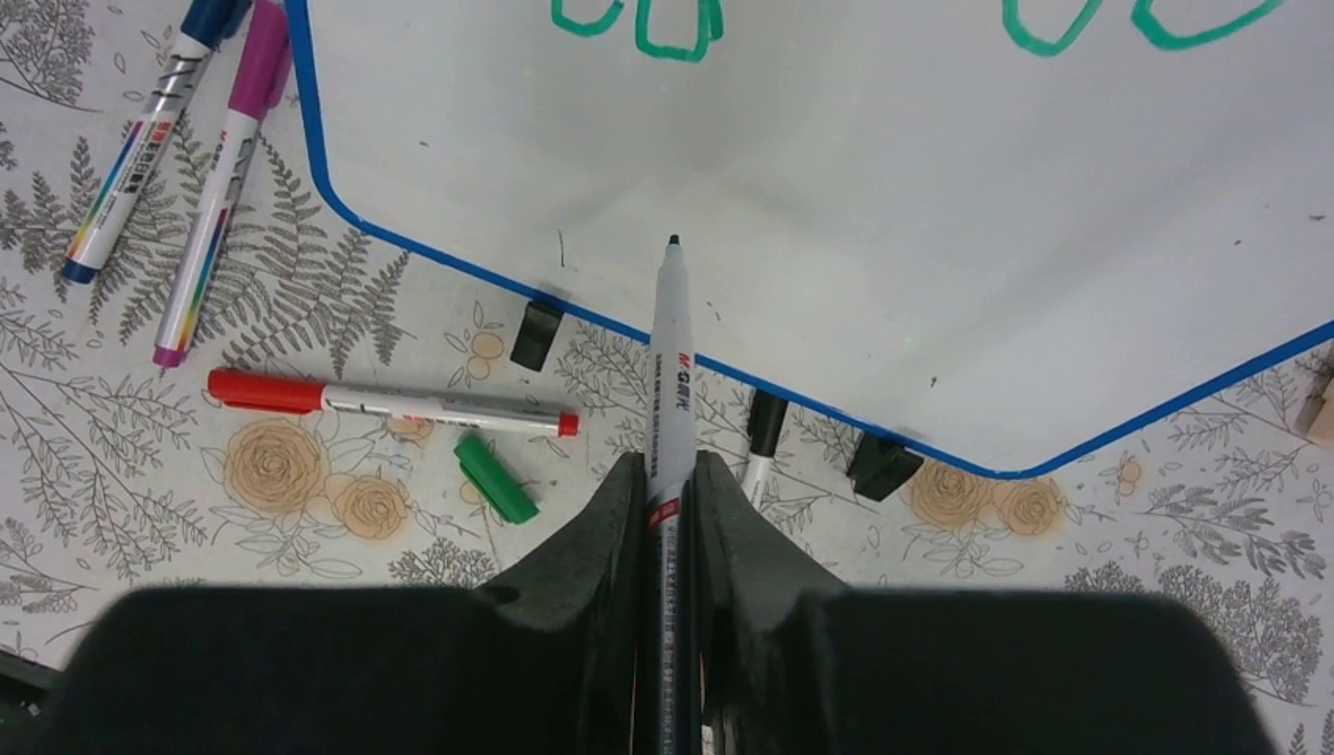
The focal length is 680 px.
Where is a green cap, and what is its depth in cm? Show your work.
Position in the image: (483, 471)
Endpoints: (459, 442), (526, 520)
Size in the image = sqrt((526 - 459)^2 + (520 - 442)^2) = 103 px
True size: about 4.1 cm
Distance from the camera = focal length * true size / size in the image = 680 * 4.1 / 103 = 27.1 cm
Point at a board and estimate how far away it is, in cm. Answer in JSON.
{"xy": [993, 195], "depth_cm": 18.7}
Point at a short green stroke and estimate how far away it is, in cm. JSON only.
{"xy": [1164, 40], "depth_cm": 14.9}
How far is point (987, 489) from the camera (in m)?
0.311
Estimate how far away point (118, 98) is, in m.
0.251
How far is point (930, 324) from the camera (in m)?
0.228
